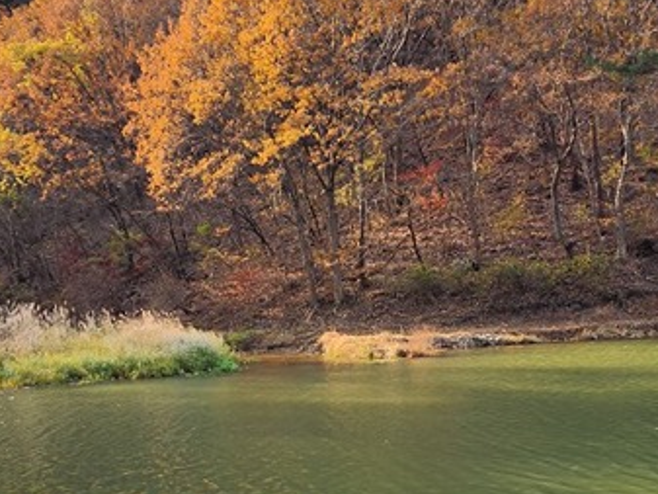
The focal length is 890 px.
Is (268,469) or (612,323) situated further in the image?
(612,323)

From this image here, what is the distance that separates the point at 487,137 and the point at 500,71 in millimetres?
10393

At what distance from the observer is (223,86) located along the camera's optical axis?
37265mm

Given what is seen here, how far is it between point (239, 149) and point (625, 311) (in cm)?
1723

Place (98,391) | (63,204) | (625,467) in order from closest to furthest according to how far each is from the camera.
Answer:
(625,467)
(98,391)
(63,204)

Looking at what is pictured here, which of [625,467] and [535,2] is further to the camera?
[535,2]

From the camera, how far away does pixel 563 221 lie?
41183mm

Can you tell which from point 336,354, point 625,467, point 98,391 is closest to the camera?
point 625,467

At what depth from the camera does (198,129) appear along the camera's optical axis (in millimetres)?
39703

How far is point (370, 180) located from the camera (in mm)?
43726

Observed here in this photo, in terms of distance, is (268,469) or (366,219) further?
(366,219)

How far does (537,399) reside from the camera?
1838cm

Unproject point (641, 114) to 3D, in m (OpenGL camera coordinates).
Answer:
(13.01, 5.41, -38.17)

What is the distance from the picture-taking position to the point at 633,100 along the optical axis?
3596 cm

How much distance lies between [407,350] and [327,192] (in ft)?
33.8

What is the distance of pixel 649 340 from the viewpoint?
99.9 ft

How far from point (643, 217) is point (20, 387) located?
27.1m

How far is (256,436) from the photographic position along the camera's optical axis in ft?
53.1

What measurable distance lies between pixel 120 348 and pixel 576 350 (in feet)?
47.8

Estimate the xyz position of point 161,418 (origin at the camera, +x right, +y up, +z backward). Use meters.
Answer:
(-3.60, -3.70, -18.87)

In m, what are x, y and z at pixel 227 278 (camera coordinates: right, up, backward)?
(-5.10, -1.65, -45.05)

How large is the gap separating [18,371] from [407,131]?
2440 cm

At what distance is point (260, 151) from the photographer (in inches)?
1461
